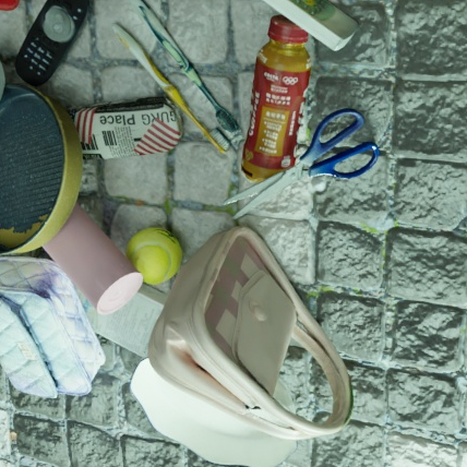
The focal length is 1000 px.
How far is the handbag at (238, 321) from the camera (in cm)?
107.9
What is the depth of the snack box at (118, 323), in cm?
122.6
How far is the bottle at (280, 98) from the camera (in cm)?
104.3
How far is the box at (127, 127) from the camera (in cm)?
114.6
